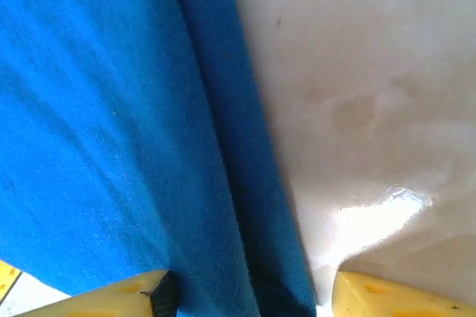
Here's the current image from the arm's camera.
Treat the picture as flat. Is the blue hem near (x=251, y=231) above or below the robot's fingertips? Above.
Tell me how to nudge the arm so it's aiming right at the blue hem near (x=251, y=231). Left by 0.1cm and up by 1.6cm.
